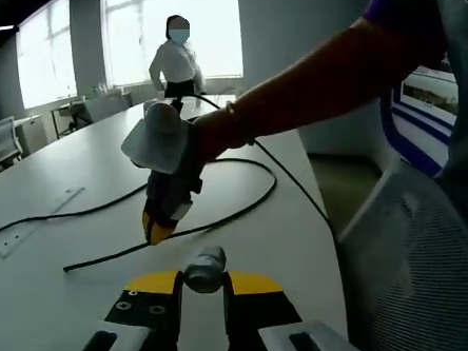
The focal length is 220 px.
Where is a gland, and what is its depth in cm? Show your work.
Location: (203, 269)
Opposite edges: (184, 269), (225, 269)
Size in the image = 225 - 184 = 41 px
True size ~ 2.1 cm
Depth = focal length * true size / size in the image = 220 * 2.1 / 41 = 11.3 cm
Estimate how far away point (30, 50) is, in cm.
313.0
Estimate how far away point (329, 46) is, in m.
0.200
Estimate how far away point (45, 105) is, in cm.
347.4
